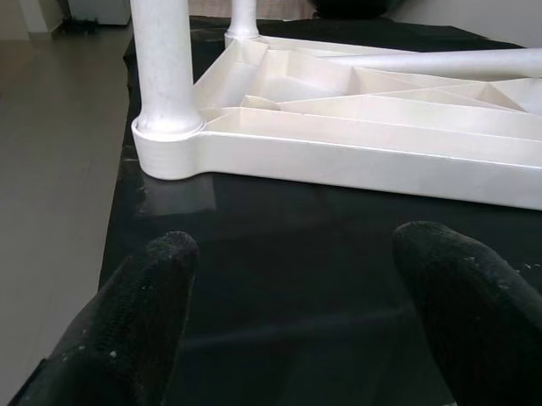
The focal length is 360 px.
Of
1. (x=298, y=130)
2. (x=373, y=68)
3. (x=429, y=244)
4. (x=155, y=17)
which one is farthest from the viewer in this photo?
(x=373, y=68)

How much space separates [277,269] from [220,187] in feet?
0.263

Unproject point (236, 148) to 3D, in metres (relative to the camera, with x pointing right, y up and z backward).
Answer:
(-0.023, 0.037, -0.247)

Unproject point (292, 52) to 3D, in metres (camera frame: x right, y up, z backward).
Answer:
(0.028, 0.202, -0.475)

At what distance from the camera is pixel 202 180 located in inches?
9.91

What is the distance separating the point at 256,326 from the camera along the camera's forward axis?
17.0cm

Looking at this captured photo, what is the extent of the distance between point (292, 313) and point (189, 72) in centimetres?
15.8

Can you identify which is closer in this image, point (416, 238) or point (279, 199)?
point (416, 238)

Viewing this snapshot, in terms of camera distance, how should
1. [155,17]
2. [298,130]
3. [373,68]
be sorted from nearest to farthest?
[155,17] < [298,130] < [373,68]

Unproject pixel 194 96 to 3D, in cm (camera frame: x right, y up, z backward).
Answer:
(-5.1, 7.1, -23.8)

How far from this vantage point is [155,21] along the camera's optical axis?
199 millimetres

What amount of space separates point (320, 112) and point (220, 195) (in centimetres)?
14.5

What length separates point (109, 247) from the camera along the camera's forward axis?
0.198 m

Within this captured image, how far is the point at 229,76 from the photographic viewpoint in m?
0.427

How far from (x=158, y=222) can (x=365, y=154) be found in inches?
5.51

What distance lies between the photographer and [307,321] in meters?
0.174

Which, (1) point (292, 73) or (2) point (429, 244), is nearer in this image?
(2) point (429, 244)

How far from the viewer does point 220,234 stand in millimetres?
210

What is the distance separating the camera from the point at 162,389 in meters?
0.075

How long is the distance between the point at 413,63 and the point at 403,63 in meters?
0.012

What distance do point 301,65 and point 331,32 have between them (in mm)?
382

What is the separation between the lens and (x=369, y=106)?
13.33 inches

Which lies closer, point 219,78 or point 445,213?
point 445,213
